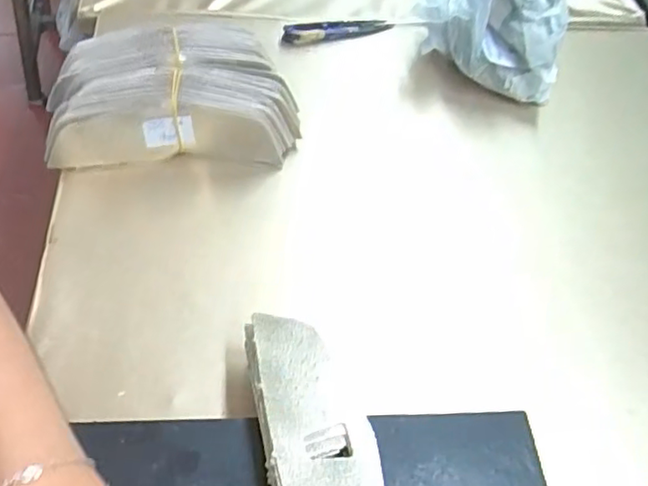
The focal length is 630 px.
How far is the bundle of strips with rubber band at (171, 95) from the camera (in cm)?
47.5
